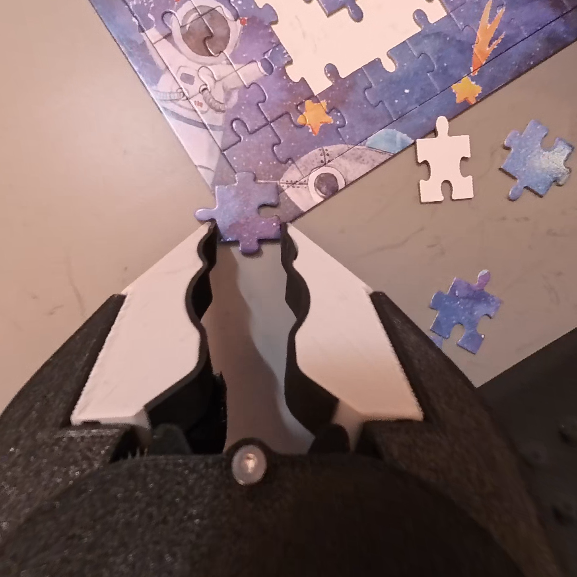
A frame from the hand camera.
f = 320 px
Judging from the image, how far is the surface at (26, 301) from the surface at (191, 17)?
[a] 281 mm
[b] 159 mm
b
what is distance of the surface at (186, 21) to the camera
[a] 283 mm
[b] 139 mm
b
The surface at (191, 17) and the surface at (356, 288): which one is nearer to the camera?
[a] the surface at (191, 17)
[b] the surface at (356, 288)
b
